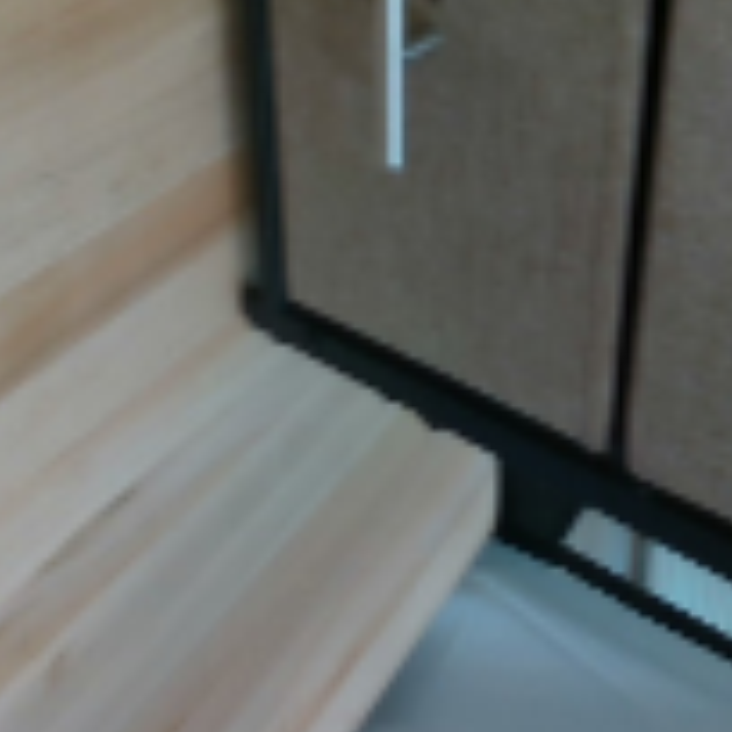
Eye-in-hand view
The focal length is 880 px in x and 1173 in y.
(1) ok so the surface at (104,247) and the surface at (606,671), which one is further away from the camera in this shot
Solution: The surface at (606,671) is deeper.
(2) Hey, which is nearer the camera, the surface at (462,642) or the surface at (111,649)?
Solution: Looks like the surface at (111,649).
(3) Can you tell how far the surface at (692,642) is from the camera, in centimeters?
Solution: Depth: 86 cm.
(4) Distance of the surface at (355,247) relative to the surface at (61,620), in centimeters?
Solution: Straight line: 21 cm.
